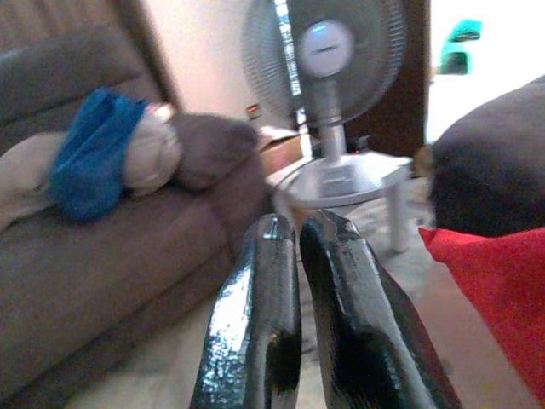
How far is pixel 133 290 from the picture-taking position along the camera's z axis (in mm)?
908

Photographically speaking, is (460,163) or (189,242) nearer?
(460,163)

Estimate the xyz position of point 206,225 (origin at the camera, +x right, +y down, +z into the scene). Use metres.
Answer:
(-0.198, 0.061, 1.005)

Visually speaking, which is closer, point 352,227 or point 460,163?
point 352,227

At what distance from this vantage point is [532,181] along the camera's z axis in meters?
0.573

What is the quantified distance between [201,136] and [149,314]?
21.19 inches

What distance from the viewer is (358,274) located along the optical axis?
6.5 centimetres

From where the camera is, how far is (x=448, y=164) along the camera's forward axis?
2.225 feet

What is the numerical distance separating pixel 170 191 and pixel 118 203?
149 millimetres

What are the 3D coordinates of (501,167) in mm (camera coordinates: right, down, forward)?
(401, -65, 601)

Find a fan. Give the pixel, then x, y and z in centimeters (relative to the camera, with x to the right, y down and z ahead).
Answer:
[327, 51], at (11.1, -31.9, 71.5)

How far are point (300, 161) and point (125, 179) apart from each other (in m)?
0.592

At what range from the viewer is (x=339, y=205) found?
917mm

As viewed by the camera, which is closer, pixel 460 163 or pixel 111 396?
pixel 460 163

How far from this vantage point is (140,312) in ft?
3.167

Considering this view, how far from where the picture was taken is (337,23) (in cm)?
70.5

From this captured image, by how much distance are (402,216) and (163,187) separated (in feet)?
2.537

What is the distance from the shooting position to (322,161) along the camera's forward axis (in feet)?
3.418
